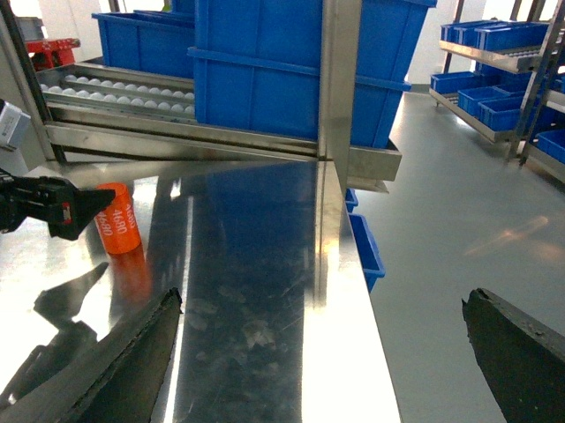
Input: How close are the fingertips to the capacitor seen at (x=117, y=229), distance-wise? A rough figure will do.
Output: 41cm.
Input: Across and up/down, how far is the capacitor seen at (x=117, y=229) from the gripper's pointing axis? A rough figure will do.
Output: 23cm to the left / 16cm down.
